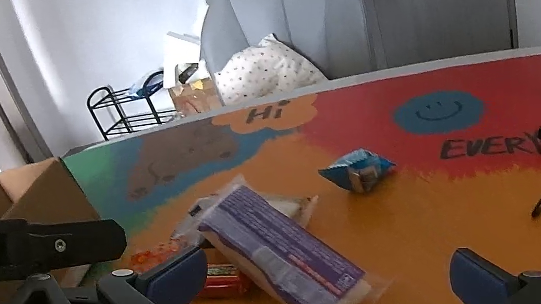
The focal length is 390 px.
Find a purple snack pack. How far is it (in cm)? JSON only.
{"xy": [307, 274], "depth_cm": 21.1}
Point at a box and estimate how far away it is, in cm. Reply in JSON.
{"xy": [40, 192], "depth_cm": 26.7}
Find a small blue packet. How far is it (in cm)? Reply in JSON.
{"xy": [358, 169], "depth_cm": 28.7}
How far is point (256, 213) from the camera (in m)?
0.240
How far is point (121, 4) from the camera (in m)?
1.951
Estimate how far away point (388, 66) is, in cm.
202.3
